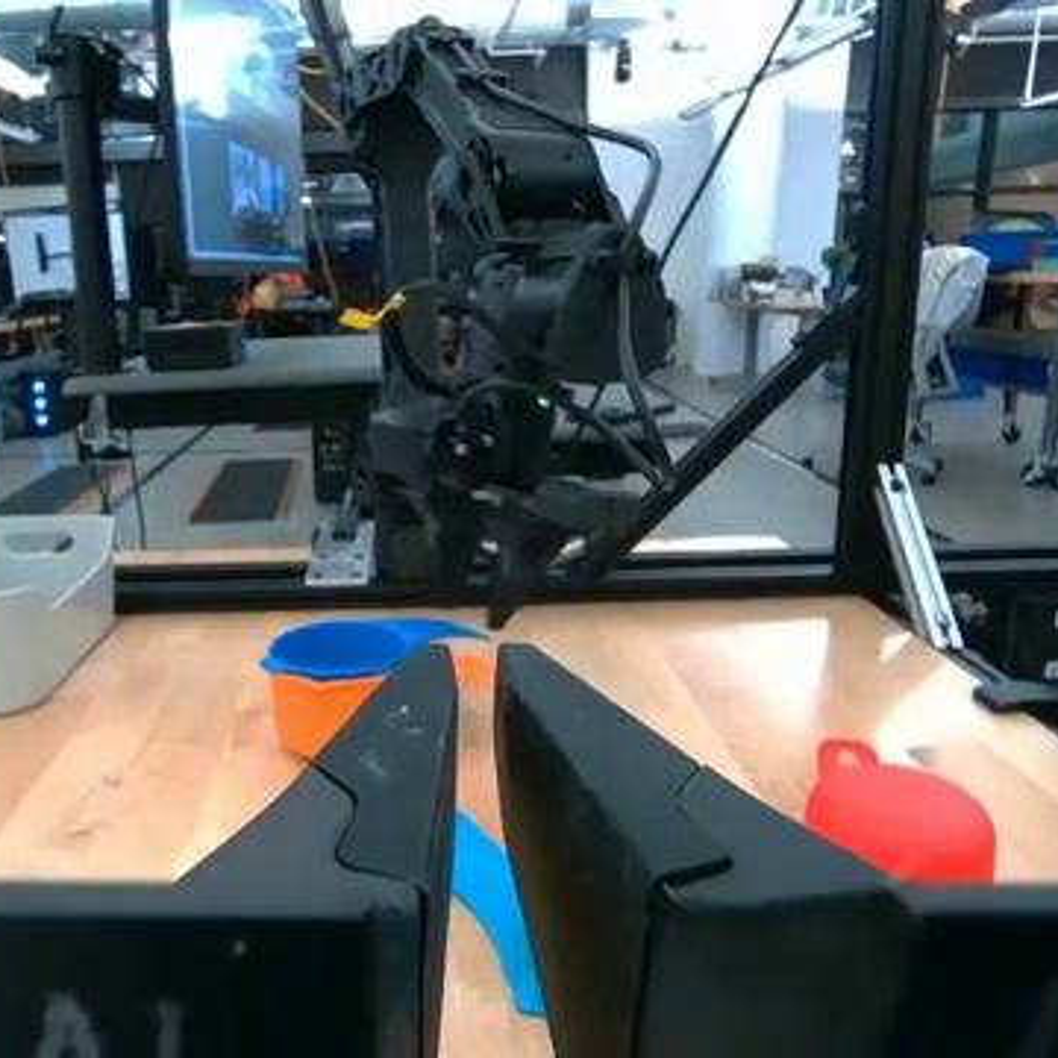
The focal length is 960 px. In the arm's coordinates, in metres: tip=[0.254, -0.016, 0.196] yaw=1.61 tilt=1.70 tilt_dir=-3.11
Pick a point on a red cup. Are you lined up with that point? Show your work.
Red cup: at (894, 812)
Going straight down, the gripper lands: below the image
Error right in the image ≈ 0.184 m
Error up in the image ≈ 0.241 m
Image right, in the arm's axes = (cos(yaw), sin(yaw)) = (cos(1.61), sin(1.61)) = (-0.039, 0.999)
Image up, in the arm's axes = (-sin(yaw), cos(yaw)) = (-0.999, -0.039)
Move = error right * image right + error up * image up = 0.184 * (-0.039, 0.999) + 0.241 * (-0.999, -0.039) = (-0.248, 0.174) m
Target = tip + move = (0.254, -0.016) + (-0.248, 0.174) = (0.006, 0.158) m
Length of the move = sqrt((-0.248)^2 + 0.174^2) = 0.303 m
Lined up (within 0.02 m)? 0.303 >= 0.02, so no
